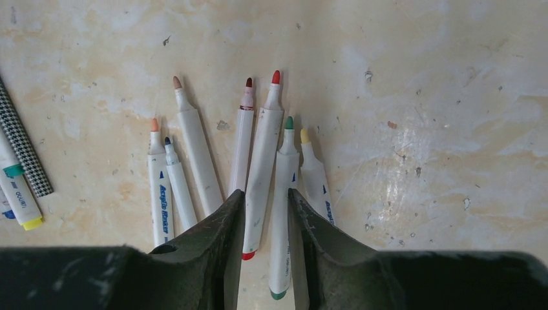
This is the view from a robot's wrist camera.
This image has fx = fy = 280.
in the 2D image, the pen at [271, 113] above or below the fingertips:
above
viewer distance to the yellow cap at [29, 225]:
20.3 cm
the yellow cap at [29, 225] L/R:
left
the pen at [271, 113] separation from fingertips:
4.3 cm
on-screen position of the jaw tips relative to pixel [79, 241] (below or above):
above
